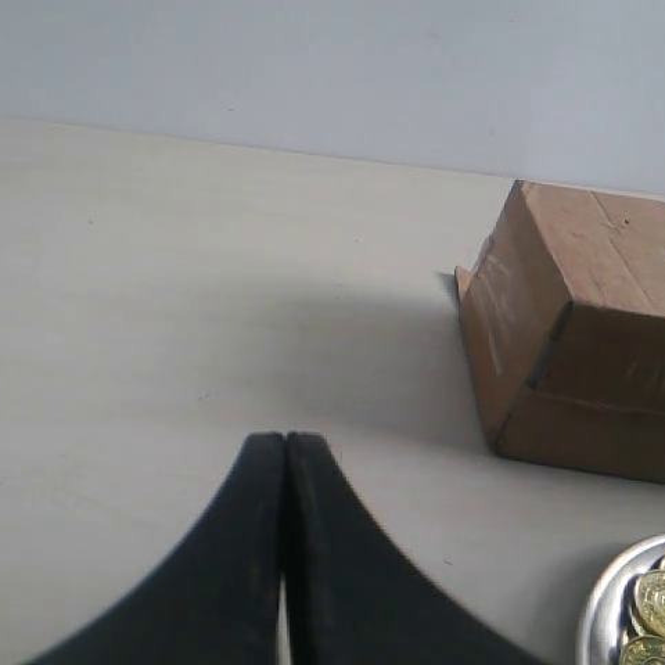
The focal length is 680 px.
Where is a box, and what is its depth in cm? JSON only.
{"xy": [619, 334], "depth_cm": 31.5}
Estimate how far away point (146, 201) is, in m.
0.553
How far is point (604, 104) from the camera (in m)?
0.645
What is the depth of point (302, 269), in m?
0.499
